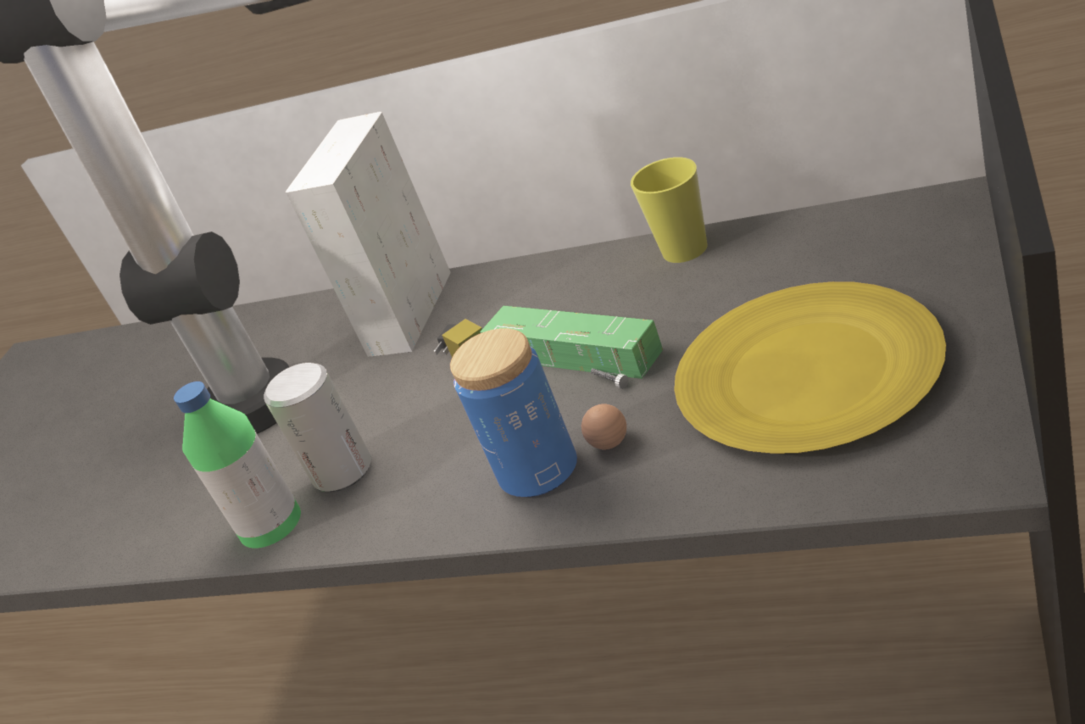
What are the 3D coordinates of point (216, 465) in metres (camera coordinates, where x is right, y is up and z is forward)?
(-0.305, -0.097, 1.134)

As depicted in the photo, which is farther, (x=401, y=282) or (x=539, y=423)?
(x=401, y=282)

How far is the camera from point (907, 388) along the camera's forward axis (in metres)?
1.066

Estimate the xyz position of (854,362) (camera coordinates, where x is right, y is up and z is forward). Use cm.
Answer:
(29.0, 0.0, 112.9)

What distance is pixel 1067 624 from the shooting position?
39.11 inches

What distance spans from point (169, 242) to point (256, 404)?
0.207 metres

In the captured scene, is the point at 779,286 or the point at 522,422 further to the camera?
the point at 779,286

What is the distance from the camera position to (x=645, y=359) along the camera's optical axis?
121.9cm

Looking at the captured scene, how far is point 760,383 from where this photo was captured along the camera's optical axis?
114.8 centimetres

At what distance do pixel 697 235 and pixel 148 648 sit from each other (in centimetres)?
144.4

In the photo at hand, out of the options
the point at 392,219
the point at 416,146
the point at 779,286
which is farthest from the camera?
the point at 416,146

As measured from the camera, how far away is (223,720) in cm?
204.7

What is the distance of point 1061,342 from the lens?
2.710 ft

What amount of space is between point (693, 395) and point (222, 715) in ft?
4.165

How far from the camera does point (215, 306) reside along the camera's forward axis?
1273mm

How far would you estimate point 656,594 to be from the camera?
196.5cm

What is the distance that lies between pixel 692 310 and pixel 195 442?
523 millimetres
